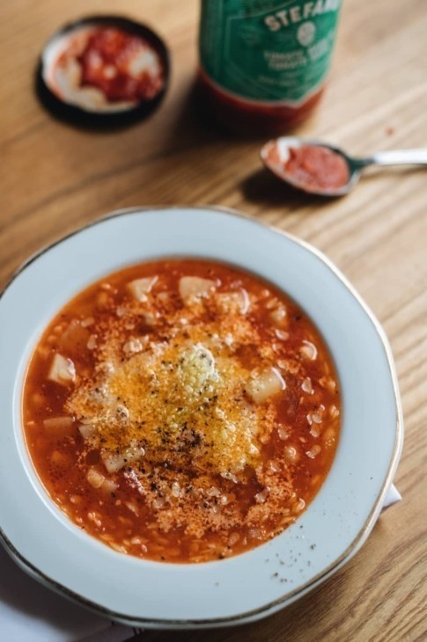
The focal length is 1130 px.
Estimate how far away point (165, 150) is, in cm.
70.3
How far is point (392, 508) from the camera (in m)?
0.58
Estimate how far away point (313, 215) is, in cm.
67.7
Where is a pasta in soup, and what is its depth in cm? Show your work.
Position in the image: (181, 410)
Endpoints: (23, 399), (337, 423)
Size in the image = √((337 - 23)² + (423 - 399)²) = 315 px
Real size ≈ 16.0 cm
Depth = focal length · real size / size in the image = 1130 · 16.0 / 315 = 57.4 cm
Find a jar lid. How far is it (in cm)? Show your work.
Position in the image: (103, 72)
Endpoints: (36, 81), (168, 63)
Size in the image = √((168 - 36)² + (81 - 63)²) = 133 px
Real size ≈ 8.5 cm
Depth = focal length · real size / size in the image = 1130 · 8.5 / 133 = 72.2 cm
